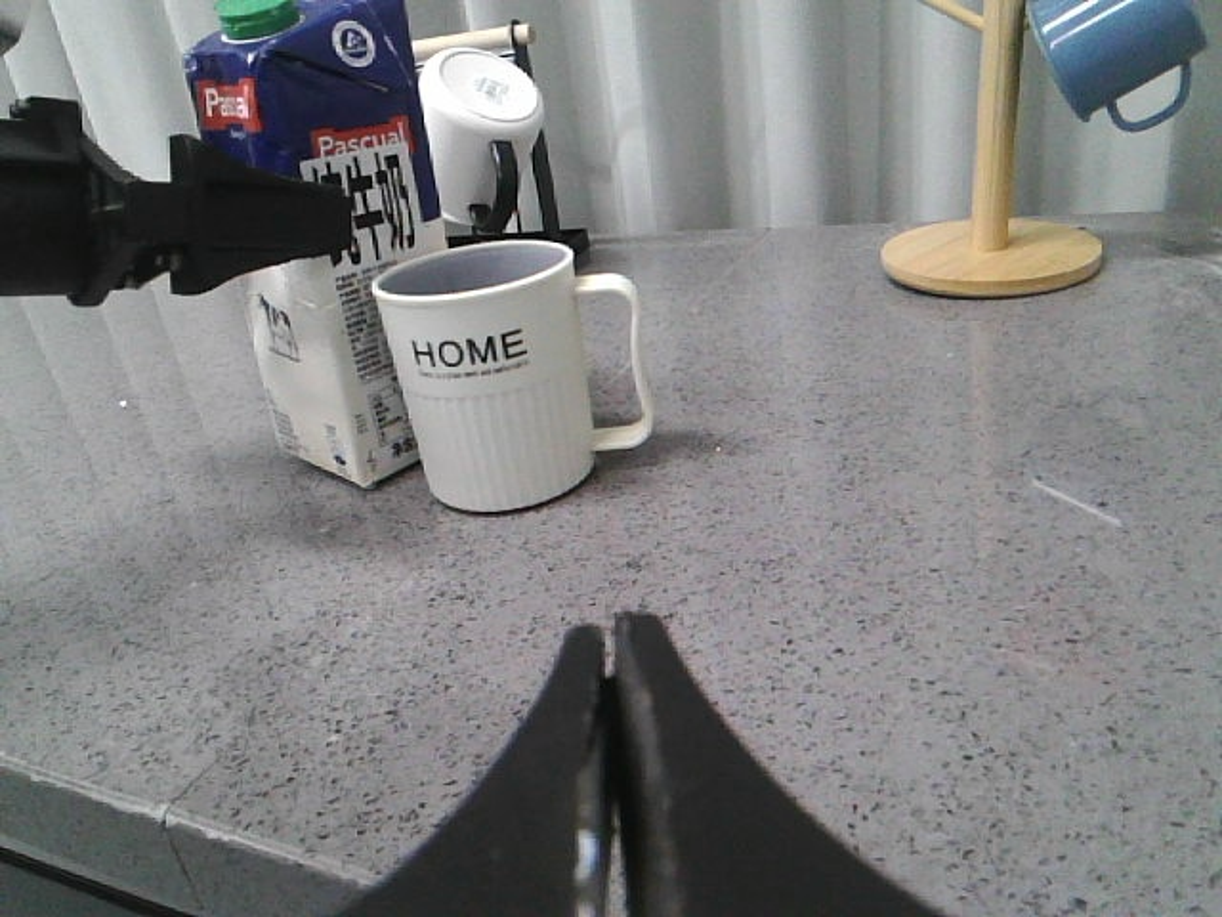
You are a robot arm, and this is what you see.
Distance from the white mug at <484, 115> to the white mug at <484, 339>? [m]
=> 0.315
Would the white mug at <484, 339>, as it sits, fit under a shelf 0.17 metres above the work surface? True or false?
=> True
